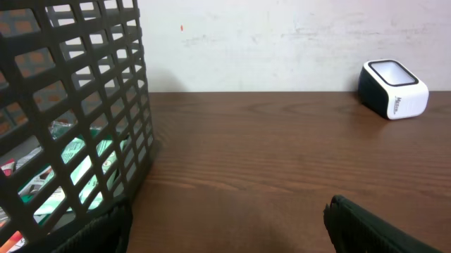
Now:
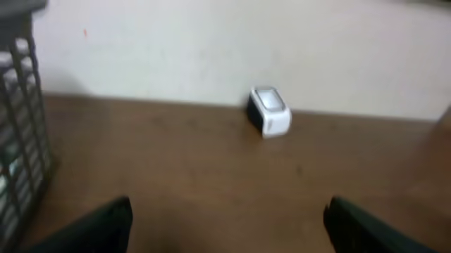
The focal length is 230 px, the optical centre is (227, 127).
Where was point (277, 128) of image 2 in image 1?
[409, 107]
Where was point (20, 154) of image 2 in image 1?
[125, 119]
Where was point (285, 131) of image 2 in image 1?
[421, 109]
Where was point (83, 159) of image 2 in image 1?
[181, 144]
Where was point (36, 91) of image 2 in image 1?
[140, 60]
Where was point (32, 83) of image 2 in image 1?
[137, 49]
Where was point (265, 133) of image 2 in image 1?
[391, 113]
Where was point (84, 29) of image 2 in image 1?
[180, 24]
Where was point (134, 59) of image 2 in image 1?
[226, 48]
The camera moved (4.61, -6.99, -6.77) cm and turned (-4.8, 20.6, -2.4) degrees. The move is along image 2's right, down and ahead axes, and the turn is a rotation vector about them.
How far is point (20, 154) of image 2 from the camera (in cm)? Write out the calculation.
Match in image 1: (125, 119)
Lens distortion: small
Without the rotation = (125, 119) rotated by (4.8, -20.6, 2.4) degrees = (0, 87)
Shift in y = 87 - 154 = -67 px
Pixels from centre = 87 - 127 = -40 px
Depth = (focal length · move down - pixels from centre · move ahead) / shift = (230 · (-6.99) - (-40) · (-6.77)) / (-67) = (-1607.7 - 270.8) / (-67) = -1878.5 / (-67) = 28.0 cm
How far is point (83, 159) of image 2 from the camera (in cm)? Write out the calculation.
Match in image 1: (181, 144)
Lens distortion: small
Without the rotation = (181, 144) rotated by (4.8, -20.6, 2.4) degrees = (84, 121)
Shift in y = 121 - 159 = -38 px
Pixels from centre = 121 - 127 = -6 px
Depth = (focal length · move down - pixels from centre · move ahead) / shift = (230 · (-6.99) - (-6) · (-6.77)) / (-38) = (-1607.7 - 40.62) / (-38) = -1648.32 / (-38) = 43.4 cm
